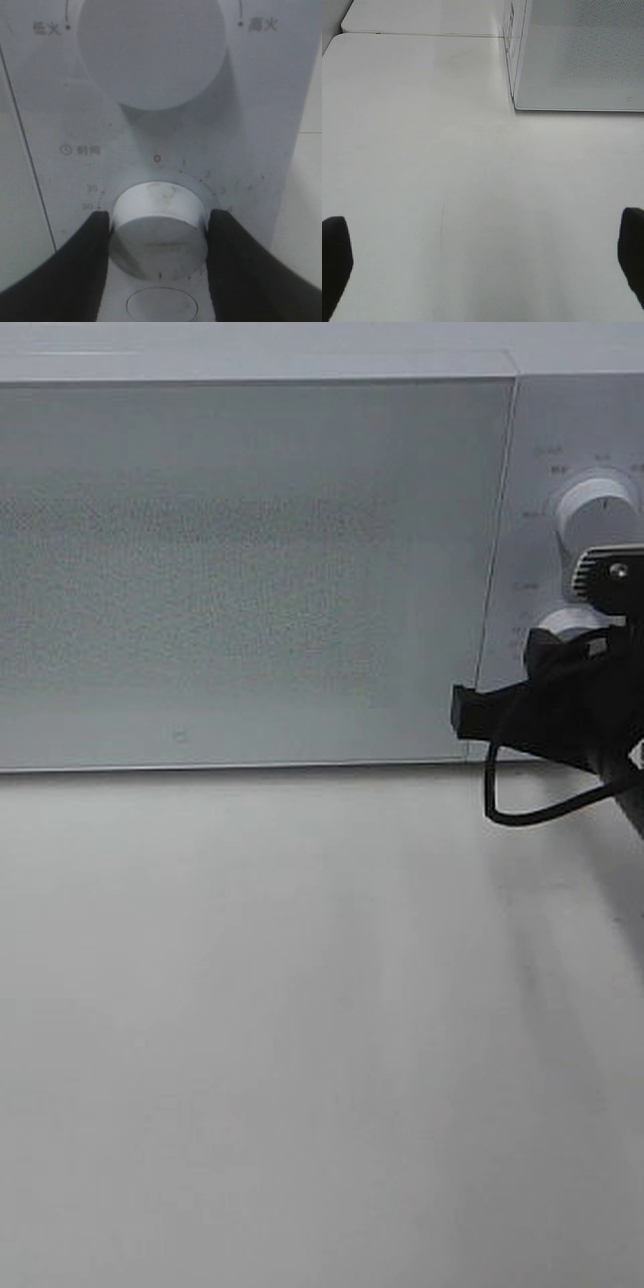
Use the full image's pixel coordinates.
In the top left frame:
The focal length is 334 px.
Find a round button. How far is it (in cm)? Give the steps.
Position in the image: (161, 308)
Edge pixels: (126, 304), (197, 304)
Apparent size = 197 − 126 = 71 px
True size ≈ 3.5 cm
Distance = focal length × true size ÷ apparent size = 334 × 3.5 ÷ 71 = 16.5 cm
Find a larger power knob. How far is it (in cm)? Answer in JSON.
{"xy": [152, 50], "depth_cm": 8.5}
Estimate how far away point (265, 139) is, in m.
0.115
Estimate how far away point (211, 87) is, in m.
0.105
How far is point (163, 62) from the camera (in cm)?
8.6
